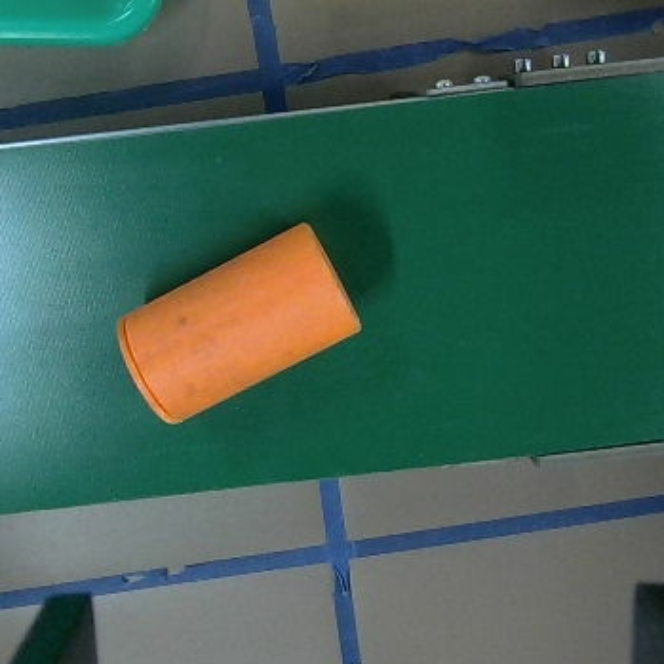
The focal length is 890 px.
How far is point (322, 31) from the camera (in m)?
0.393
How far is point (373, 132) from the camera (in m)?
0.335
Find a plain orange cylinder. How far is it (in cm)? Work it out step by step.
Pixel: (274, 307)
Edges: (133, 378), (336, 274)
Apparent size = sqrt((336 - 133)**2 + (378 - 274)**2) = 228 px
Actual size ~ 8.5 cm
Depth = focal length * actual size / apparent size = 890 * 8.5 / 228 = 33.2 cm
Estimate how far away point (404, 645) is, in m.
0.469
